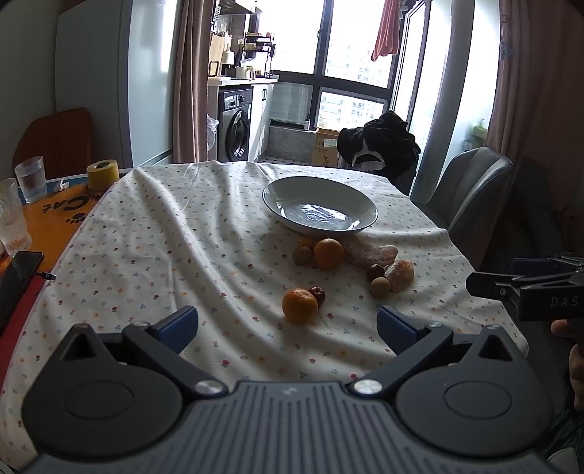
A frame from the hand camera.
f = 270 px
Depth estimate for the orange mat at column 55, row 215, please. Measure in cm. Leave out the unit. 41.2
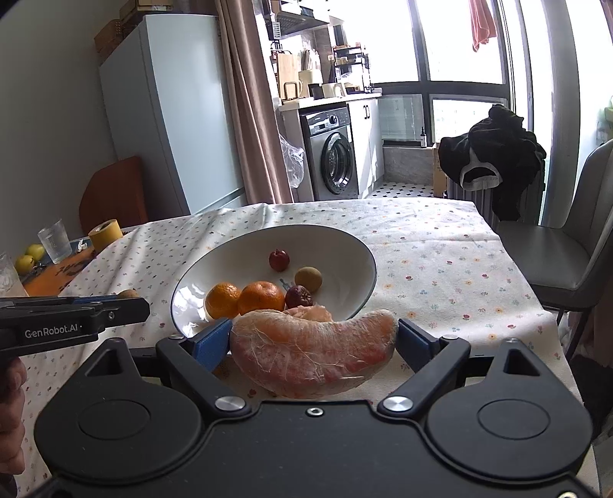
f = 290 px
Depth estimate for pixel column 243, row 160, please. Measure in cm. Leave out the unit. 122.3
